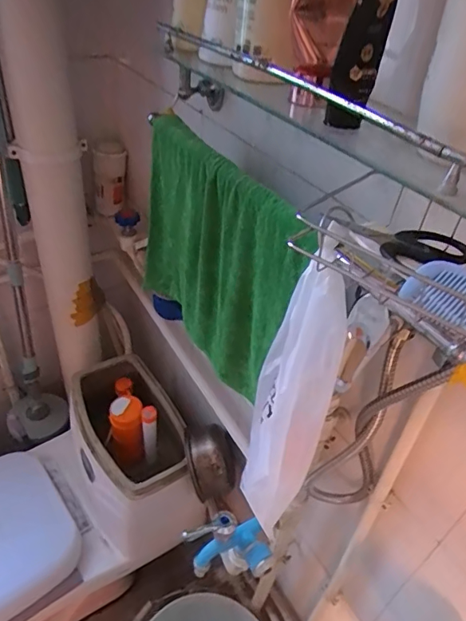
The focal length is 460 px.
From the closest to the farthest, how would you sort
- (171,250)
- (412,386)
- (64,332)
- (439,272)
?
(439,272), (412,386), (171,250), (64,332)

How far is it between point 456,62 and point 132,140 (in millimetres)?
837

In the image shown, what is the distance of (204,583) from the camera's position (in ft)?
3.509

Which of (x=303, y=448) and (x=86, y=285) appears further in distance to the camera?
(x=86, y=285)

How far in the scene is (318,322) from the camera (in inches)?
13.43

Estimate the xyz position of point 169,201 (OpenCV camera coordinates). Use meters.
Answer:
(-0.091, -0.157, 0.664)

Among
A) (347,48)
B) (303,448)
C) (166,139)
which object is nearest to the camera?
(347,48)

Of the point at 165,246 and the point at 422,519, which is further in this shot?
the point at 165,246

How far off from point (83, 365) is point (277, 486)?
0.897m

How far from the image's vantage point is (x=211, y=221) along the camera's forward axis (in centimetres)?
55.3

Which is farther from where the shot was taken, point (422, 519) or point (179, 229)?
point (179, 229)

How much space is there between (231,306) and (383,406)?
21.1 centimetres

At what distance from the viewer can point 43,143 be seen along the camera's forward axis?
2.849 ft

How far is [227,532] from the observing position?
2.047ft

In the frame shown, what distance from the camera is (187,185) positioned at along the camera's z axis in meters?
0.597

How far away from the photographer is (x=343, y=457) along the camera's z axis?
55.0 centimetres

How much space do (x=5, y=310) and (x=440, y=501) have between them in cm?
108.1

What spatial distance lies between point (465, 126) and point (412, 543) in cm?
48.9

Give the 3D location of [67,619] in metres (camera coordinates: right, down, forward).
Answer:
(-0.430, 0.801, 1.197)

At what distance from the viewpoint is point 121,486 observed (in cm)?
88.9

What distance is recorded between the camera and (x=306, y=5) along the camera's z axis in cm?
37.6

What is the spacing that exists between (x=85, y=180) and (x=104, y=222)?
0.490ft

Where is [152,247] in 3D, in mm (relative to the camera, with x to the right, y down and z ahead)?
(-133, -104, 759)
